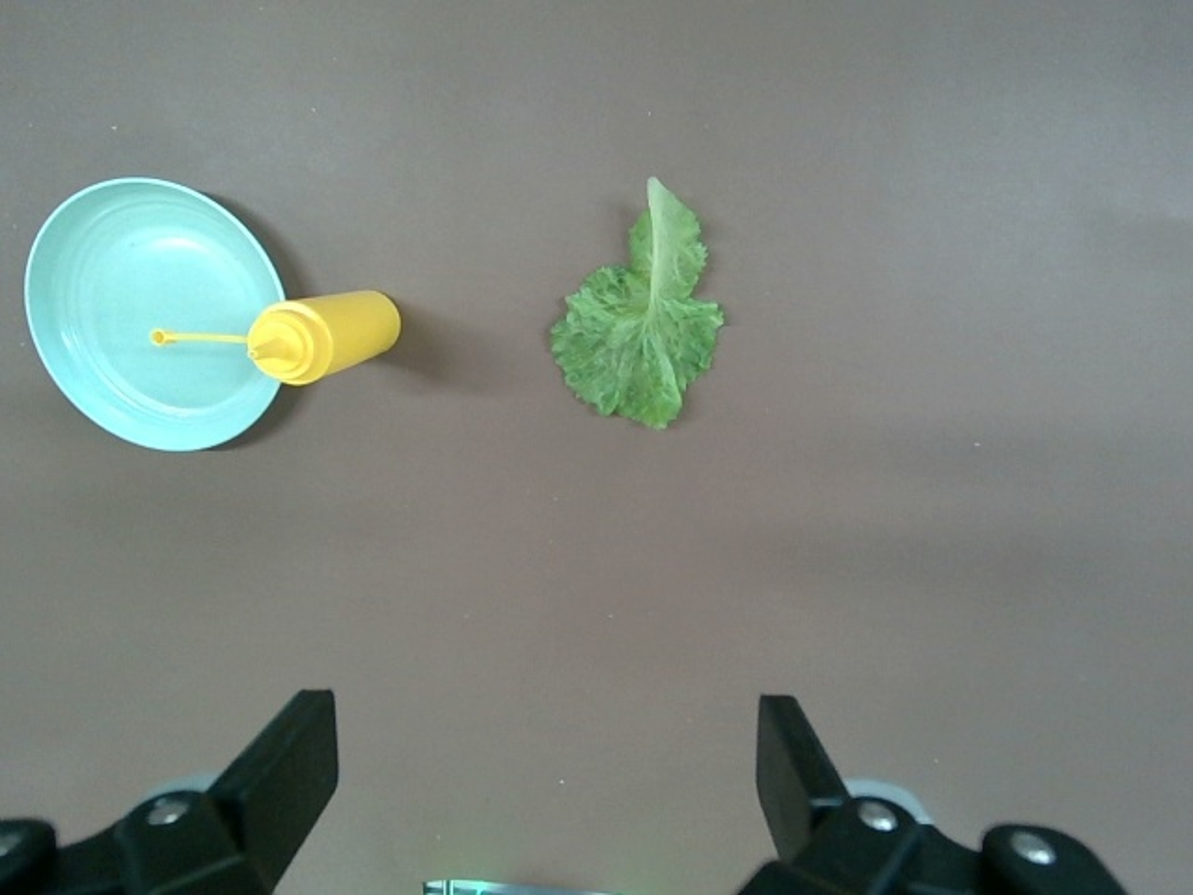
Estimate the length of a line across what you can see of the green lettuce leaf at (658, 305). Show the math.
True size ≈ 14.2 cm
Edge pixels: (590, 403), (702, 243)
Size in pixels = √((702 - 590)² + (403 - 243)²) = 195 px
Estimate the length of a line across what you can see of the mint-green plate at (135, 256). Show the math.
True size ≈ 19.7 cm
Edge pixels: (154, 179), (154, 446)
Size in pixels = 446 - 179 = 267 px
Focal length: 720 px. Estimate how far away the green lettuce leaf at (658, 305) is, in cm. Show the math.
Distance = focal length · true size / size in pixels = 720 · 14.2 / 195 = 52.4 cm
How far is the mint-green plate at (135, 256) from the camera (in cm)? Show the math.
Distance = focal length · true size / size in pixels = 720 · 19.7 / 267 = 53.1 cm
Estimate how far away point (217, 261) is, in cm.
52.9
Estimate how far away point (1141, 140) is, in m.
0.487
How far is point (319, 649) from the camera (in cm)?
62.0
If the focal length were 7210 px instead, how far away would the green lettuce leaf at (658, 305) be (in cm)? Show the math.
Distance = focal length · true size / size in pixels = 7210 · 14.2 / 195 = 525.0 cm
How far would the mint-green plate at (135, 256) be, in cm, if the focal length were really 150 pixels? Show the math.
Distance = focal length · true size / size in pixels = 150 · 19.7 / 267 = 11.1 cm
